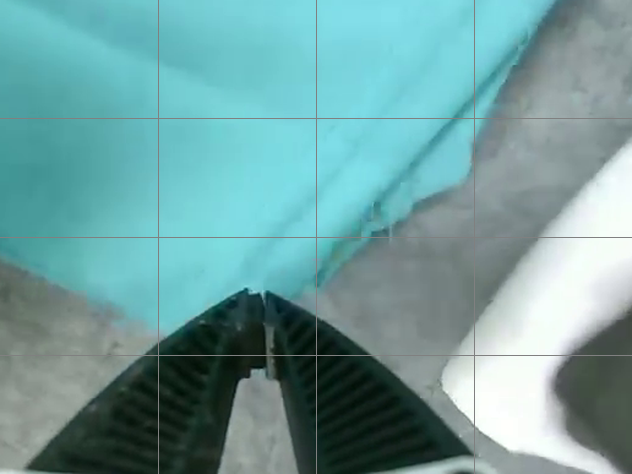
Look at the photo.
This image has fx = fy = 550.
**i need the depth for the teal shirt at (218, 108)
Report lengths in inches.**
5.5 in from the camera.

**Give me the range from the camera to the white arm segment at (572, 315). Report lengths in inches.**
Looks like 5.7 in.

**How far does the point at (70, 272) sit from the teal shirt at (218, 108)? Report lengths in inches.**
Close to 2.6 in.

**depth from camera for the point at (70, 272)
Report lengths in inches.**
Estimated at 6.3 in.

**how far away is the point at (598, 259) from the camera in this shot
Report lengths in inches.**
5.6 in, roughly.

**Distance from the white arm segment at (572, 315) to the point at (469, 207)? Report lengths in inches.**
About 1.5 in, straight-line.

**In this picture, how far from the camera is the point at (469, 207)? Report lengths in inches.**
Its depth is about 6.0 in.

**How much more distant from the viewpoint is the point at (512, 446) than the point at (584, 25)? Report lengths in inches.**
I'd say 0.9 in.

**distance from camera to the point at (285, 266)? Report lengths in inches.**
Estimated at 5.9 in.

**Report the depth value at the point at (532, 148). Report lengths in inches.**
Somewhere near 5.7 in.

